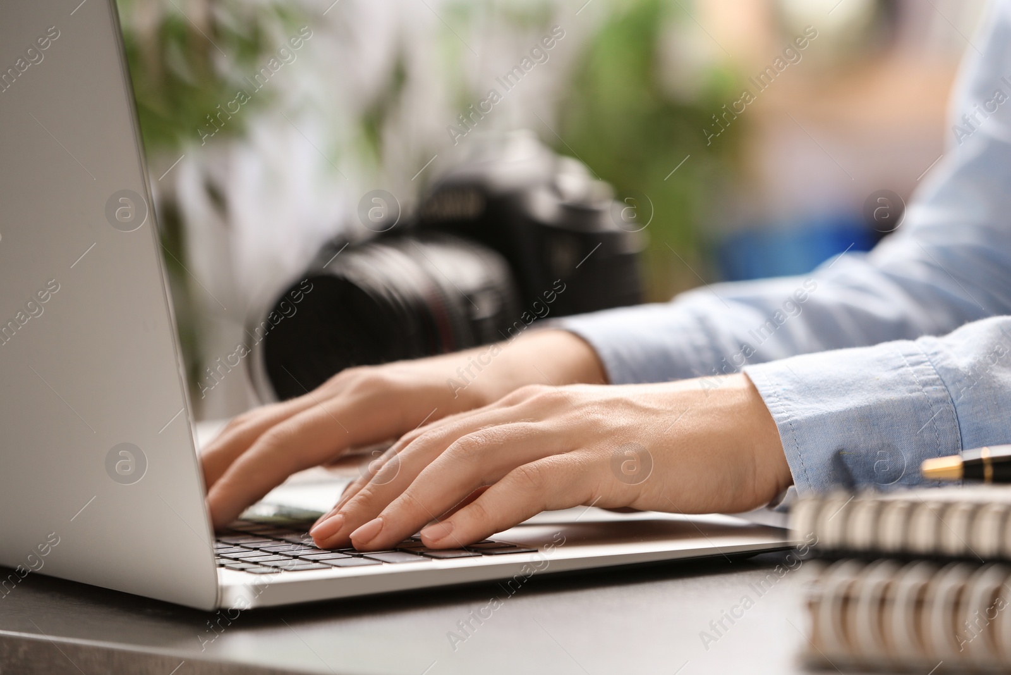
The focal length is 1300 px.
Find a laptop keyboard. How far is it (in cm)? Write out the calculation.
Location: (306, 553)
Endpoints: (215, 548), (533, 551)
Apparent size = sqrt((533 - 215)**2 + (551 - 548)**2) = 318 px
True size ~ 9.9 cm
Depth = focal length * true size / apparent size = 1300 * 9.9 / 318 = 40.5 cm
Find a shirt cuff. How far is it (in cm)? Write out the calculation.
Location: (859, 416)
Endpoints: (768, 408), (956, 422)
Apparent size = sqrt((956 - 768)**2 + (422 - 408)**2) = 189 px
True size ~ 6.1 cm
Depth = focal length * true size / apparent size = 1300 * 6.1 / 189 = 42.0 cm
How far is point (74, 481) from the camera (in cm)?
38.5
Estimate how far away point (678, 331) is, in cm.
60.4
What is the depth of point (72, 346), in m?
0.38
